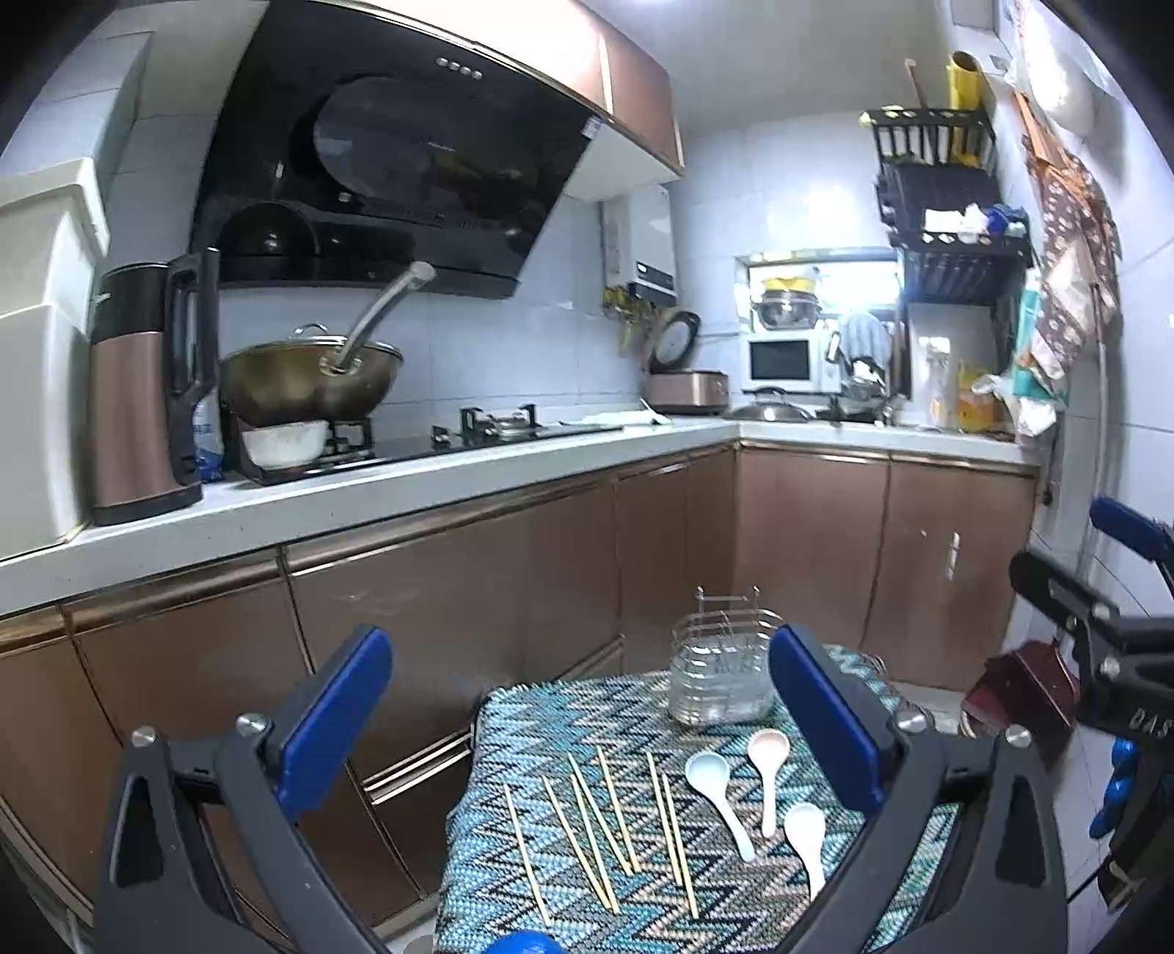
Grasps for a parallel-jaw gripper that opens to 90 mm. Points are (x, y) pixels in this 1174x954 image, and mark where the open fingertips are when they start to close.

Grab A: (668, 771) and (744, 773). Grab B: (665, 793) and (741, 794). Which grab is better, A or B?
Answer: A

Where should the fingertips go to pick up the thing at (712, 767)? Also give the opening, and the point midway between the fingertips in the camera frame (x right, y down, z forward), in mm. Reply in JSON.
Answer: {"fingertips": [[669, 773], [743, 780]], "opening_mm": 85, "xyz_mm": [140, 316, 419]}

